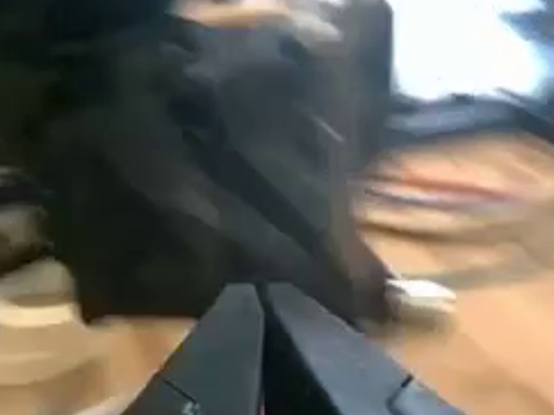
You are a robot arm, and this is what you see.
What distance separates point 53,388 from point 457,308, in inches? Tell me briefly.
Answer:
10.0 in
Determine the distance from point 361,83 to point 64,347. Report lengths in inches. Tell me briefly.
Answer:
Best guess: 10.7 in.
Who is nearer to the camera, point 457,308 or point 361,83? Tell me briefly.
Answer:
Point 361,83, by the look of it.
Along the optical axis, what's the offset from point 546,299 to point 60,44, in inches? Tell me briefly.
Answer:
Around -11.8 in, I think.
